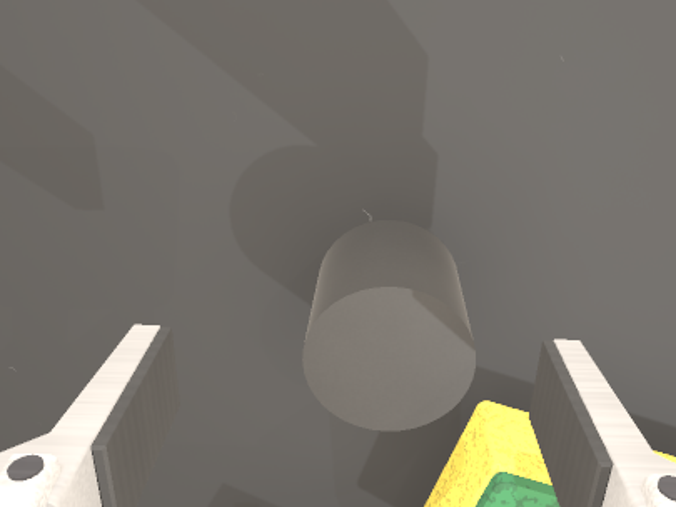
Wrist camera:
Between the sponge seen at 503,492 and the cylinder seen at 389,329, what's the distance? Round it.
2 inches
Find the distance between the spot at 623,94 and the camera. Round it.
6 inches
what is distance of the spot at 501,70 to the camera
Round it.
6 inches
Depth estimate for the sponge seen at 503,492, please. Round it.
6 inches
